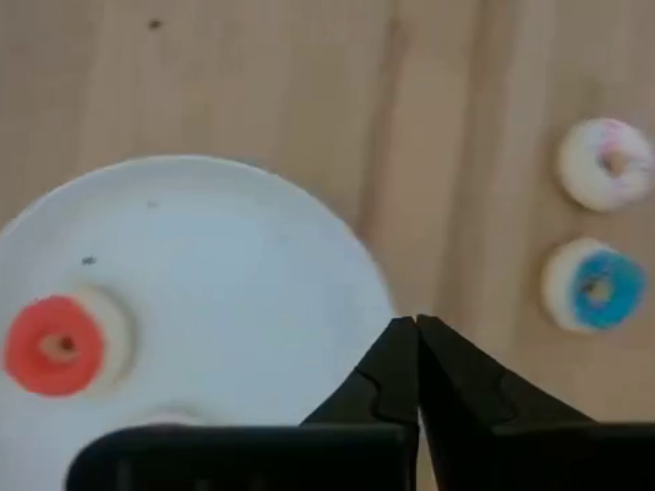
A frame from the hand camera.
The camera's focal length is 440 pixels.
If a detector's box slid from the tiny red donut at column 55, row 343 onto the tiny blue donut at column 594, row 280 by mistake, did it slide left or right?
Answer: Right.
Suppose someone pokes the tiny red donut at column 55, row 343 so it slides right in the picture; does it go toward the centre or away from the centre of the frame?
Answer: Toward the centre.
